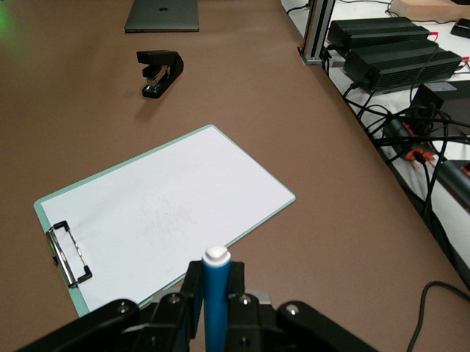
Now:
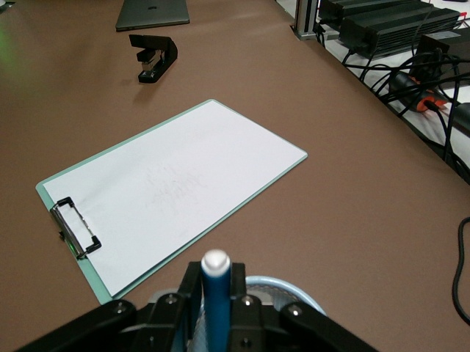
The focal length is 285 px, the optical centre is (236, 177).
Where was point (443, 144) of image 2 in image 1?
[424, 198]
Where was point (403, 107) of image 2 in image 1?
[394, 153]
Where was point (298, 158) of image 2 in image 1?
[286, 201]
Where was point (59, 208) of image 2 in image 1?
[55, 231]
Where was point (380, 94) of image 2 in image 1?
[374, 136]
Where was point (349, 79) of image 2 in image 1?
[346, 116]
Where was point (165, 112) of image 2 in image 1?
[165, 134]
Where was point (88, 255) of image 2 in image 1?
[79, 285]
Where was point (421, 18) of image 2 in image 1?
[424, 60]
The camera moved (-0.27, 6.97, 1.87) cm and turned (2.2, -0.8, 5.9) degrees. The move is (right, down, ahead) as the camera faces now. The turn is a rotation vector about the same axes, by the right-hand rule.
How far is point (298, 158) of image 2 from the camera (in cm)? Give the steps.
Same point in image 1: (286, 201)
Lens distortion: small
Without the rotation = (286, 201) rotated by (-2.2, 0.8, -5.9) degrees = (293, 207)
Disparity in y = 207 - 158 = 49 px
Pixels from centre = 207 - 177 = 30 px
Depth = (focal length · move down - pixels from centre · move ahead) / disparity = (285 · 6.97 - 30 · 1.87) / 49 = (1986.45 - 56.1) / 49 = 1930.35 / 49 = 39.4 cm
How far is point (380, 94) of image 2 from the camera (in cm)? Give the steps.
Same point in image 1: (374, 136)
Lens distortion: small
Without the rotation = (374, 136) rotated by (-2.2, 0.8, -5.9) degrees = (374, 133)
Disparity in y = 133 - 94 = 39 px
Pixels from centre = 133 - 177 = -44 px
Depth = (focal length · move down - pixels from centre · move ahead) / disparity = (285 · 6.97 - (-44) · 1.87) / 39 = (1986.45 - (-82.28)) / 39 = 2068.73 / 39 = 53.0 cm
